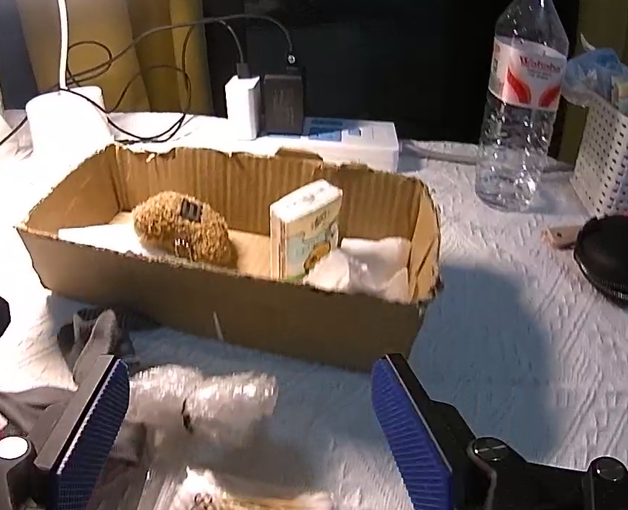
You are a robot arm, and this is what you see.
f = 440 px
### Check whether the camera can see a black pouch. Write 1 for yes and 0 for no.
1

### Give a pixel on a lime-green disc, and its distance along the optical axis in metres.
I don't see a lime-green disc.

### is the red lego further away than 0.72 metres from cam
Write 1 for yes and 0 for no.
I don't see the red lego anywhere in the frame.

